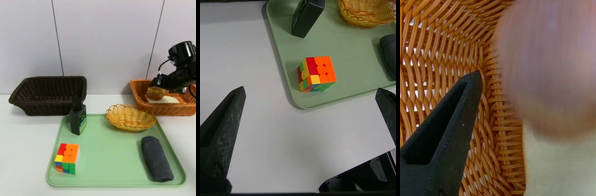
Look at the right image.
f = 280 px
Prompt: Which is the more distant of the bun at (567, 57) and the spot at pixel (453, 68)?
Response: the spot at pixel (453, 68)

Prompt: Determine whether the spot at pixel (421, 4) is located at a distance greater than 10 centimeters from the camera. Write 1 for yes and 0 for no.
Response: 1

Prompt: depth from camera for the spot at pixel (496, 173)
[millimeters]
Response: 213 millimeters

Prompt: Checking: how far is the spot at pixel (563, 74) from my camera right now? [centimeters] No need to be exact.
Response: 13 centimeters

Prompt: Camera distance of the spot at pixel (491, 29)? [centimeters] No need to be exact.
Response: 21 centimeters

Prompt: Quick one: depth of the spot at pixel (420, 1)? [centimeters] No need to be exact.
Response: 18 centimeters

